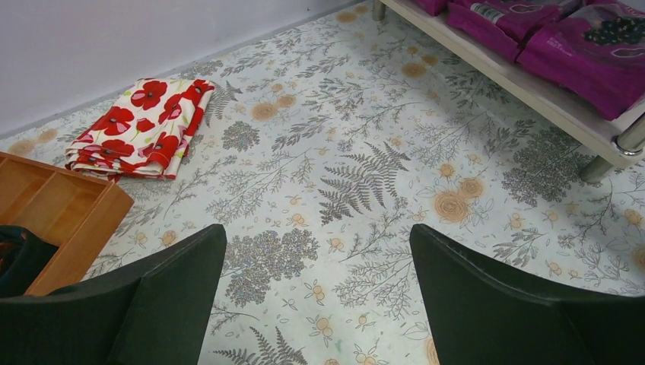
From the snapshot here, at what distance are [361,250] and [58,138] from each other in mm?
512

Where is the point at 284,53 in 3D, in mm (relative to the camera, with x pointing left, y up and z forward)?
(72, 245, 603)

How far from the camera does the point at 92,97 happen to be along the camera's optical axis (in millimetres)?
581

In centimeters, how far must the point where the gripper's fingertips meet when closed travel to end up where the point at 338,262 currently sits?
24.5

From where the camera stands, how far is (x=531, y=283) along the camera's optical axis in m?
0.077

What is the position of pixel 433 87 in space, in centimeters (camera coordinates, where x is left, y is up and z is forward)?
(-18.0, 16.2, 53.3)

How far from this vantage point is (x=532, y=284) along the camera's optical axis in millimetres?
77

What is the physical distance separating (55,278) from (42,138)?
0.948 feet

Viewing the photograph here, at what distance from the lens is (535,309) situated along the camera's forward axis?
2.48 inches

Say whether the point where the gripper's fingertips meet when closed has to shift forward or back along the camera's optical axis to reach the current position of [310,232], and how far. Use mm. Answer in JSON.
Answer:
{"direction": "forward", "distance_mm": 256}

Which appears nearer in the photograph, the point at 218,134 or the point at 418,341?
the point at 418,341

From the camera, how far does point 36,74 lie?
1.686 feet

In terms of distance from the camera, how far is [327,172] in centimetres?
45.3

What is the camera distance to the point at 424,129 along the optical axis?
1.591ft

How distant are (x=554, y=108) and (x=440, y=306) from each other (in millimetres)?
401

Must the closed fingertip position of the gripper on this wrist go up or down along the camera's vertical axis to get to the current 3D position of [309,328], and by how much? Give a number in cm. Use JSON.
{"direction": "down", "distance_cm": 13.2}

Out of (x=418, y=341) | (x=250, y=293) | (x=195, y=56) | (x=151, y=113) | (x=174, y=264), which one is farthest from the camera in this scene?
(x=195, y=56)

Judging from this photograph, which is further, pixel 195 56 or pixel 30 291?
pixel 195 56

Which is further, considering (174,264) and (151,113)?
(151,113)

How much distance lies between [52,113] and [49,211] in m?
0.247

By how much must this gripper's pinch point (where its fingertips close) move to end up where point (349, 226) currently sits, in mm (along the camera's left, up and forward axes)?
(-34, -31, 258)

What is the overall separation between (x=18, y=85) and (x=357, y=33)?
1.883ft

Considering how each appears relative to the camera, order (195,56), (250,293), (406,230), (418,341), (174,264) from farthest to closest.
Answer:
(195,56) > (406,230) > (250,293) > (418,341) > (174,264)

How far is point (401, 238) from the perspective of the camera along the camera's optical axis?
395mm

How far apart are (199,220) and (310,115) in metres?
0.228

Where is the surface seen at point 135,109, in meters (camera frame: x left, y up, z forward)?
(0.293, 0.118, 0.502)

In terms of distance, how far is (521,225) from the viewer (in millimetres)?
394
